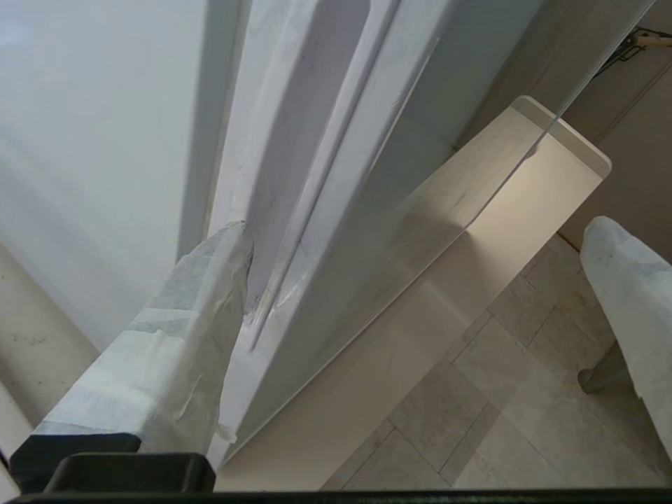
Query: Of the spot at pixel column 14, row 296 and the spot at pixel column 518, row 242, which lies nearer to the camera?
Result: The spot at pixel column 14, row 296.
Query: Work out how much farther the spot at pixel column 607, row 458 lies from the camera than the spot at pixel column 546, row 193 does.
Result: 782 millimeters.
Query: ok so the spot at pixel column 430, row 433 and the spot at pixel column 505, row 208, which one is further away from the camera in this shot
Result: The spot at pixel column 430, row 433.
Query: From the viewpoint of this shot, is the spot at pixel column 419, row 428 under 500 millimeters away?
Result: No.
